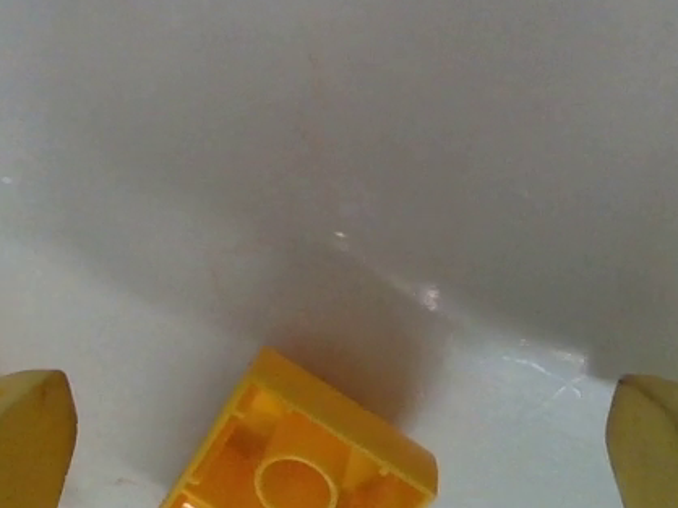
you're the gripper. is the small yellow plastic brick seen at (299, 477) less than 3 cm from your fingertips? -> yes
